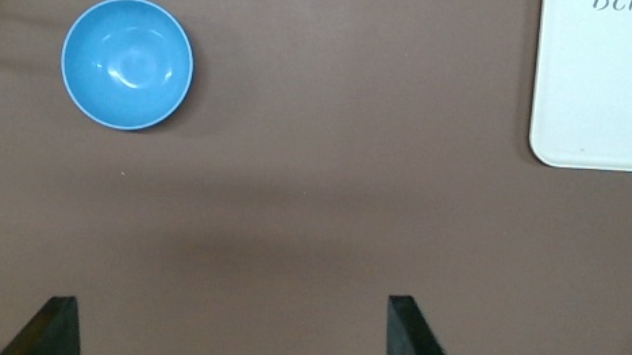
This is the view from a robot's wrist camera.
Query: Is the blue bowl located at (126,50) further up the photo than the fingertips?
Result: Yes.
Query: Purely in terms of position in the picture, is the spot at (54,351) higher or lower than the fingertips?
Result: In the picture, the spot at (54,351) appears lower than the fingertips.
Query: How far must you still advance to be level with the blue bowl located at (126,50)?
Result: 0.414m forward.
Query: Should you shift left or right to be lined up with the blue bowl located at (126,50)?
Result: For the blue bowl located at (126,50), it's left.
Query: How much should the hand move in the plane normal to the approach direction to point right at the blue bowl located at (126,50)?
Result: The gripper should go 0.144m left and 0.091m up.
